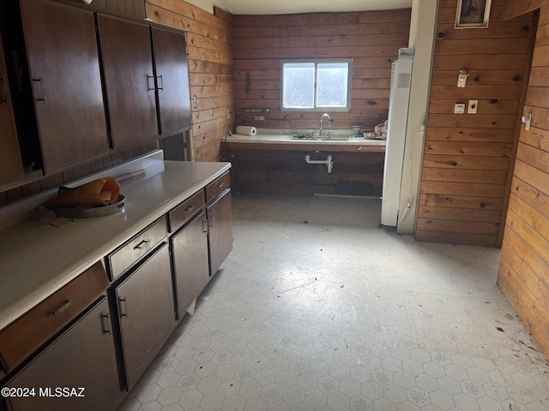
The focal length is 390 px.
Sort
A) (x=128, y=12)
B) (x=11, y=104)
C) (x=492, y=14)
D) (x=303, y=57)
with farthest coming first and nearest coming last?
(x=303, y=57), (x=492, y=14), (x=128, y=12), (x=11, y=104)

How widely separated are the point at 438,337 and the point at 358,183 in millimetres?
2944

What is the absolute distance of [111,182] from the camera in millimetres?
1895

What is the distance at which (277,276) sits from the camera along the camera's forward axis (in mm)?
3029

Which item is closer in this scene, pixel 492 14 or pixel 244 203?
pixel 492 14

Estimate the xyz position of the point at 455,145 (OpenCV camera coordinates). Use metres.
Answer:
(1.56, -0.52, 3.38)

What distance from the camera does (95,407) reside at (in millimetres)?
1495

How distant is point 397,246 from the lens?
358cm

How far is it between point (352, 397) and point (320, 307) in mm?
781

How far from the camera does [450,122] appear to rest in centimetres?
334

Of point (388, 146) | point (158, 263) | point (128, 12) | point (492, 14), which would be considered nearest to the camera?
point (158, 263)

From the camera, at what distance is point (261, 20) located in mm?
4844

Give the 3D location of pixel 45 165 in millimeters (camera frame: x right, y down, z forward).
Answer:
(-943, -164, 1618)

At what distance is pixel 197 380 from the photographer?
1.98 meters

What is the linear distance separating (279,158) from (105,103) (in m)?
3.31

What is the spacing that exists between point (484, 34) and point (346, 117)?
1995 millimetres

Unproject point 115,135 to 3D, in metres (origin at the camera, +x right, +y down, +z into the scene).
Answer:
(-0.86, -0.38, 2.12)

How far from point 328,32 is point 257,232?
8.60 ft

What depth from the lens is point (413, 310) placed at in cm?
257

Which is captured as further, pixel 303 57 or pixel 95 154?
pixel 303 57

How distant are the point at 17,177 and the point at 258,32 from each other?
4.04 m

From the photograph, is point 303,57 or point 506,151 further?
point 303,57

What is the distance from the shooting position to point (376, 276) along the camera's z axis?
3027 millimetres
